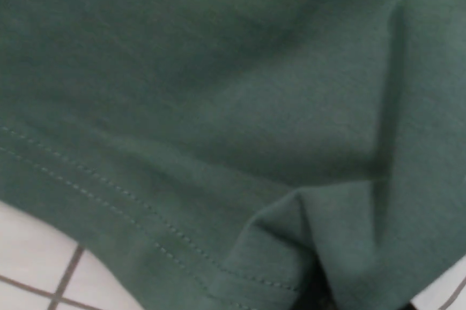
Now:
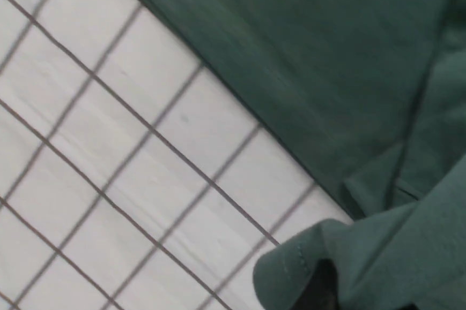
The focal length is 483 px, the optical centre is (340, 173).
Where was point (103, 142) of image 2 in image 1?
out of view
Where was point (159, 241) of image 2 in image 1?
out of view
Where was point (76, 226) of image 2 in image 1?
out of view
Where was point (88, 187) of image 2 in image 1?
out of view
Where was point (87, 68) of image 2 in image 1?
out of view
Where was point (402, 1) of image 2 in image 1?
out of view
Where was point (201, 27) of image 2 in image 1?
out of view
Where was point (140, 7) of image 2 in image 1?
out of view
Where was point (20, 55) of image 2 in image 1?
out of view
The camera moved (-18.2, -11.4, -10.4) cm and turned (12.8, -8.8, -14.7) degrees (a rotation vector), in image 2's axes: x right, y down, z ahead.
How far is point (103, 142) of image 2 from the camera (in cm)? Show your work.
Same point in image 1: out of view, so can't triangulate
Estimated depth ≈ 26.1 cm
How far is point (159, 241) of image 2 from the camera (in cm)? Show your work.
Same point in image 1: out of view, so can't triangulate
Estimated depth ≈ 26.9 cm
